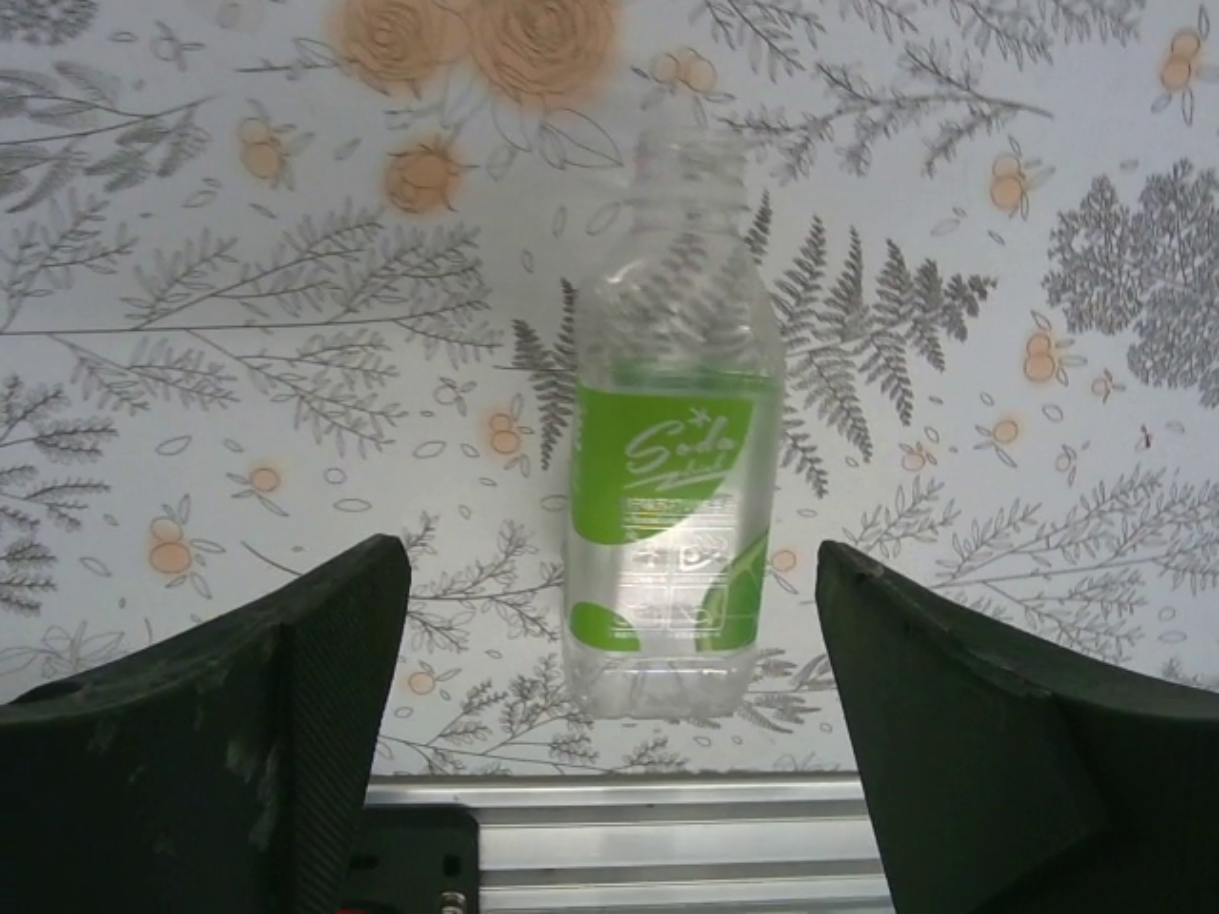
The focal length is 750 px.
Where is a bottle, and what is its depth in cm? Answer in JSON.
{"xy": [644, 665], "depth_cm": 20.6}
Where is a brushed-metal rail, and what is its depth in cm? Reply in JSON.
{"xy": [713, 842], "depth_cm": 29.7}
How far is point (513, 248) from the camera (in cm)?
22.9
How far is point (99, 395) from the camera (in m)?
0.230
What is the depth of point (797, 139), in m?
0.227
